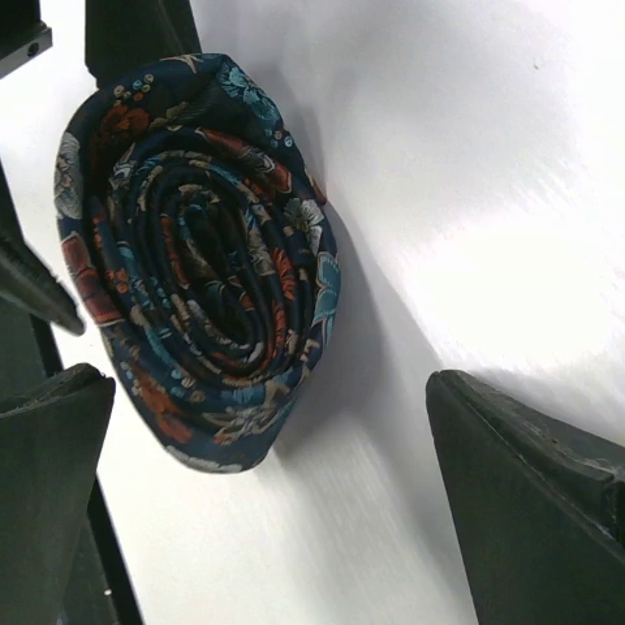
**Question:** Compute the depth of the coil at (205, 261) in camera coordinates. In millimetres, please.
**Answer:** 183 millimetres.

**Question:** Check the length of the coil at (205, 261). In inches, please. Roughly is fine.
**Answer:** Maybe 5 inches.

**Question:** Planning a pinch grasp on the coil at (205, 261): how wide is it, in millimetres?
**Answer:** roughly 79 millimetres

